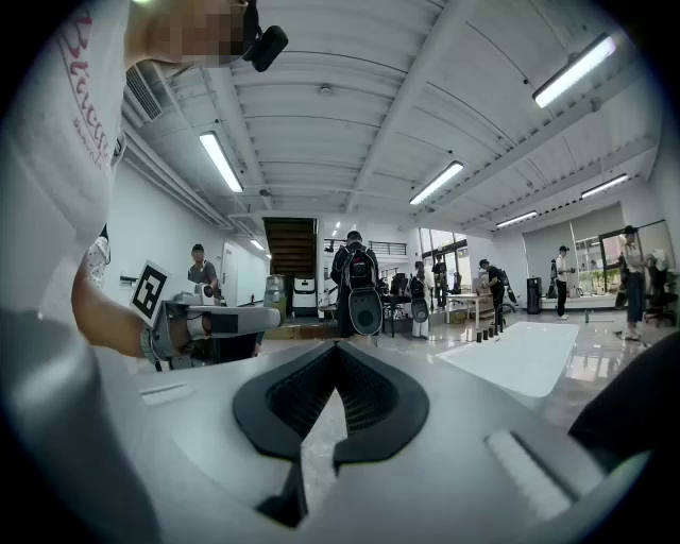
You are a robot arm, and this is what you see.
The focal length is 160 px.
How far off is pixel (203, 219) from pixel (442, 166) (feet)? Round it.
15 feet

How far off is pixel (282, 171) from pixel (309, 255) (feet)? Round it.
8 feet

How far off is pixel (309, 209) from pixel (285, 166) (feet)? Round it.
4 feet

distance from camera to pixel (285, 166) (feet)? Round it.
7 feet

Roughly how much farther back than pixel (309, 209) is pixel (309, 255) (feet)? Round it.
4 feet

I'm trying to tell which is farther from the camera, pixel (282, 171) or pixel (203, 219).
Pixel (203, 219)

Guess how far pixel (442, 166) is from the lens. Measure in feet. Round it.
6 feet

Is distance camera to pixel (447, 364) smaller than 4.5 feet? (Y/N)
Y

